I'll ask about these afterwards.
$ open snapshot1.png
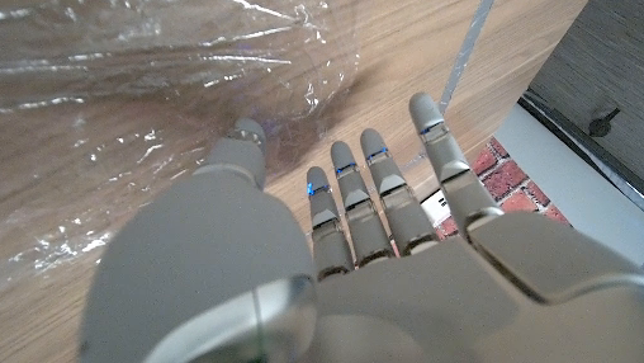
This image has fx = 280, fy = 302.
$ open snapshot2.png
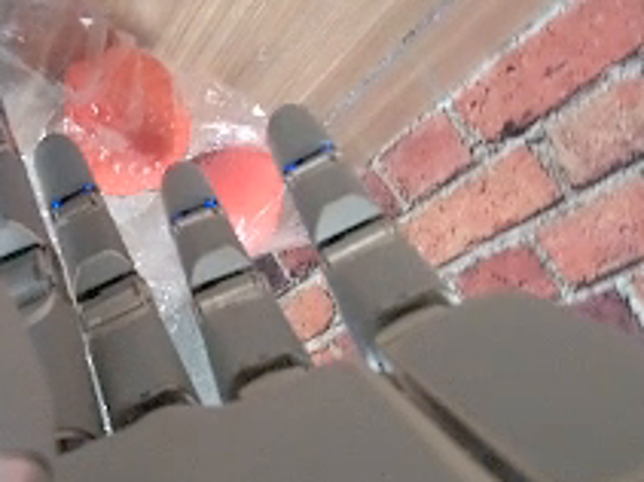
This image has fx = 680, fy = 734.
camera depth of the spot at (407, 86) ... 57.4 centimeters
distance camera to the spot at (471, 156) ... 75.2 centimeters
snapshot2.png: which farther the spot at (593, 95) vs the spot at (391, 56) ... the spot at (593, 95)
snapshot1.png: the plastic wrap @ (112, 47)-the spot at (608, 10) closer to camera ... the plastic wrap @ (112, 47)
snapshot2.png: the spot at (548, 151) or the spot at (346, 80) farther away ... the spot at (548, 151)
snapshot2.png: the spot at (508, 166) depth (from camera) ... 73.6 centimeters
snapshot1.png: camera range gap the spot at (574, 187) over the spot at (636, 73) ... 28.0 centimeters
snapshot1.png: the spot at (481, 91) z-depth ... 31.6 centimeters
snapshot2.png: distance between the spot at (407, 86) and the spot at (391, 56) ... 12.0 centimeters
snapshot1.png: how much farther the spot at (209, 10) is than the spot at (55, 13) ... 2.0 centimeters
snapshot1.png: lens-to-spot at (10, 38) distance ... 8.8 centimeters
